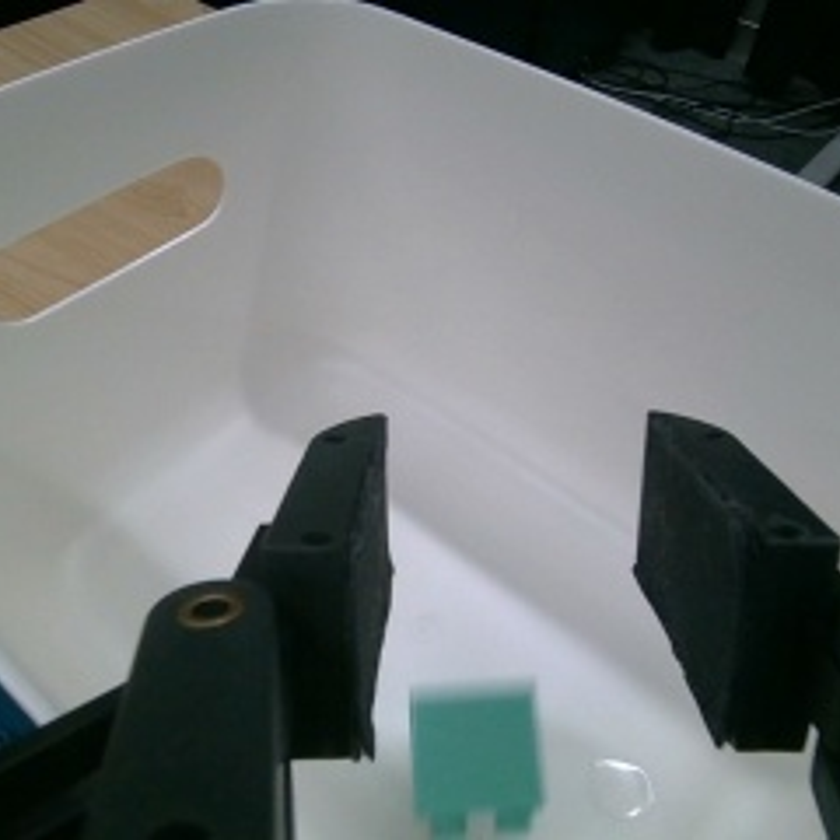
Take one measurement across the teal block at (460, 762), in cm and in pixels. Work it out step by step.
True span: about 3.7 cm
Edges: (413, 765), (535, 758)
Span in pixels = sqrt((535 - 413)^2 + (765 - 758)^2) = 122 px
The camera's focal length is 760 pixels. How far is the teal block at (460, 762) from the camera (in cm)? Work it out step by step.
Distance = focal length * true span / span in pixels = 760 * 3.7 / 122 = 23.0 cm
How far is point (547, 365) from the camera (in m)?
0.268
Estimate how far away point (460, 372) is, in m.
0.300
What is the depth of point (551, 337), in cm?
25.9
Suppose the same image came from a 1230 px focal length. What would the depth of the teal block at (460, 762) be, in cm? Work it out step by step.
Distance = focal length * true span / span in pixels = 1230 * 3.7 / 122 = 37.3 cm
